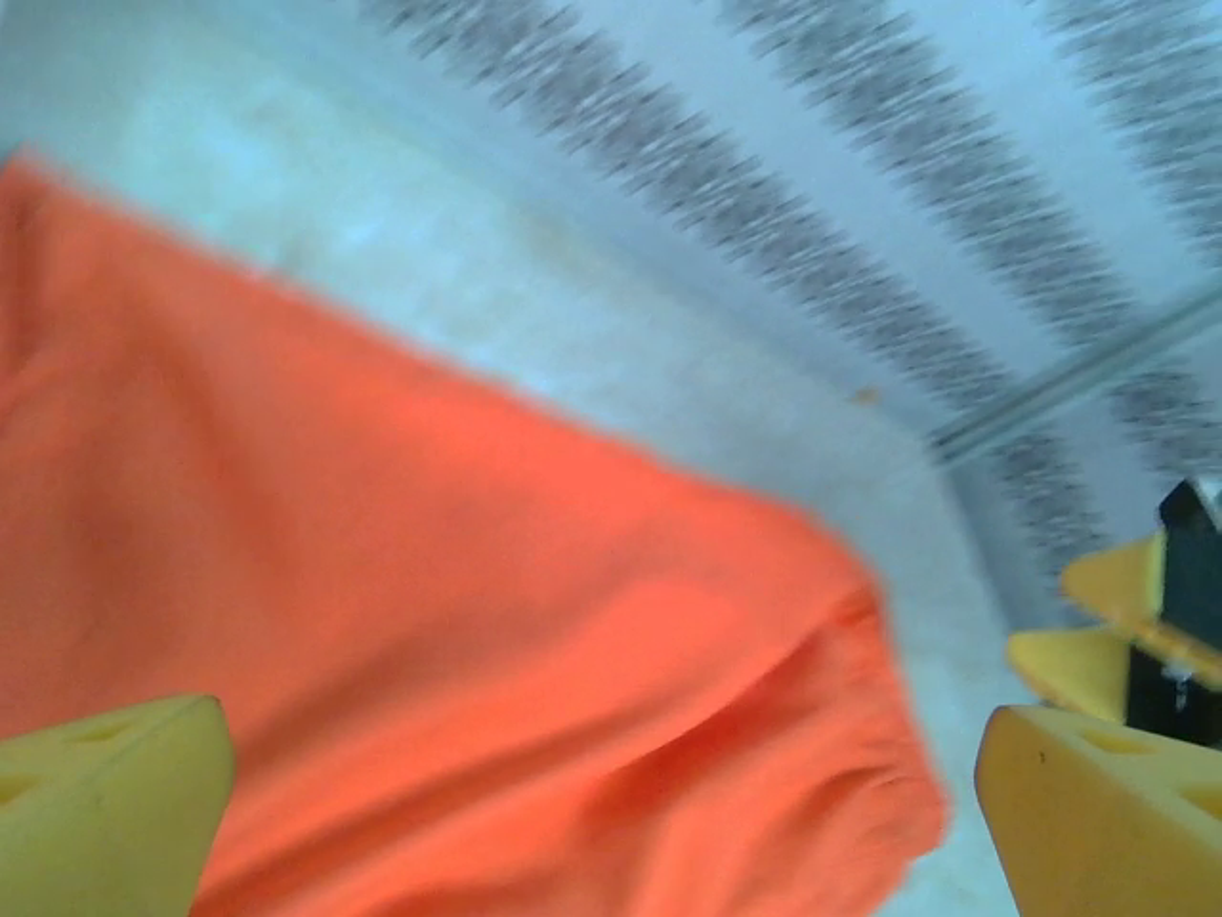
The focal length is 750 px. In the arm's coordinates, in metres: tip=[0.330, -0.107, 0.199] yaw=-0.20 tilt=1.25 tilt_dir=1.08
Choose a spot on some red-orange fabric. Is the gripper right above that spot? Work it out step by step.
Red-orange fabric: at (531, 669)
Where the gripper would land: (158, 912)
Gap right in the image ~ 0.107 m
Gap up in the image ~ 0.096 m
Image right, in the arm's axes = (cos(yaw), sin(yaw)) = (cos(-0.20), sin(-0.20)) = (0.980, -0.199)
Image up, in the arm's axes = (-sin(yaw), cos(yaw)) = (0.199, 0.980)
Move = gap right * image right + gap up * image up = 0.107 * (0.980, -0.199) + 0.096 * (0.199, 0.980) = (0.124, 0.073) m
Target = tip + move = (0.330, -0.107) + (0.124, 0.073) = (0.454, -0.034) m
Length of the move = sqrt(0.124**2 + 0.073**2) = 0.144 m
Lined up (within 0.02 m)? 0.144 >= 0.02, so no
